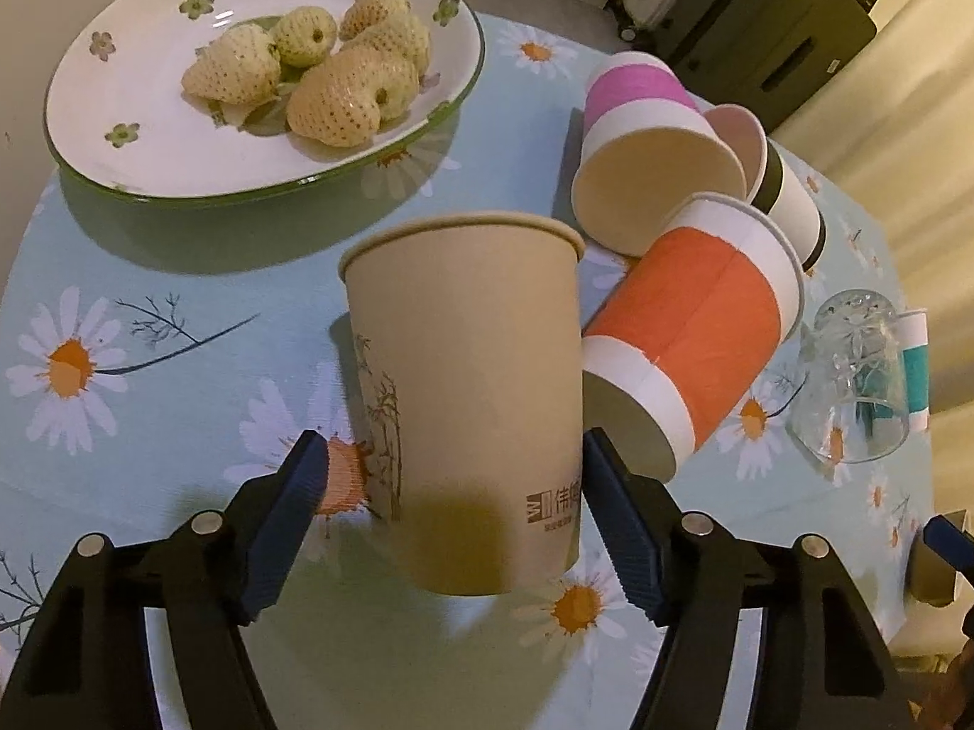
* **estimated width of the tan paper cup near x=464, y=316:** 5.2 cm.
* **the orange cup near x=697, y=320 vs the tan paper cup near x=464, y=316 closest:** The tan paper cup.
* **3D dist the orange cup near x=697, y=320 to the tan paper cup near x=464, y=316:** 7.5 cm.
